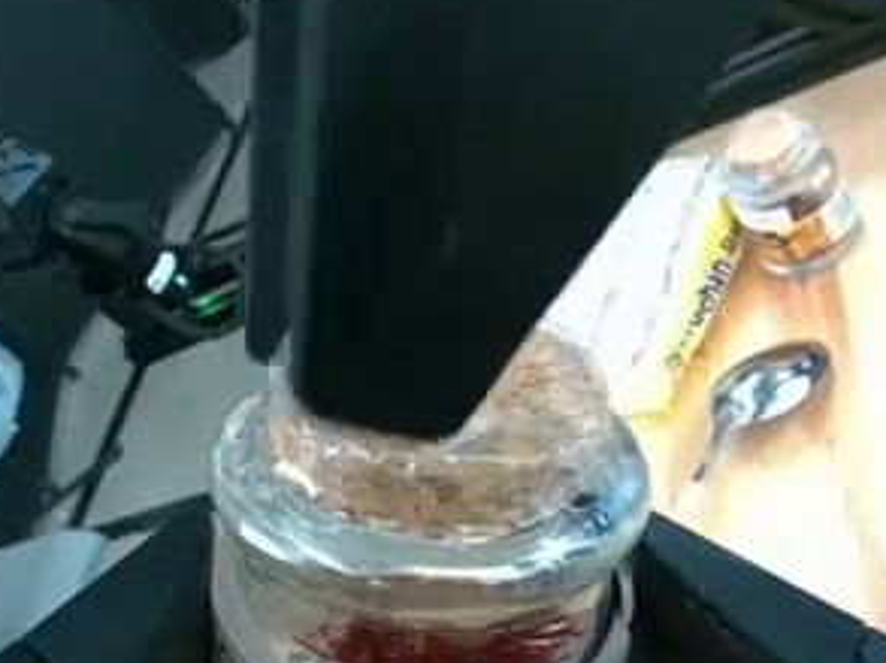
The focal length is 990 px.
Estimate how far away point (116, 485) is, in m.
2.497
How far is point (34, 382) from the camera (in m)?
2.885
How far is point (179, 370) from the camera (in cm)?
270.2
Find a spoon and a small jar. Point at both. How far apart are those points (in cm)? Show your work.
Spoon: pixel (769, 385), depth ~ 36.0 cm
Small jar: pixel (787, 195), depth ~ 37.4 cm
Difference in the image plane ~ 7.4 cm
Depth difference = 37.4 - 36.0 = 1.4 cm
Distance = sqrt(difference in the image plane**2 + depth difference**2) = sqrt(7.4**2 + 1.4**2) = 7.5 cm
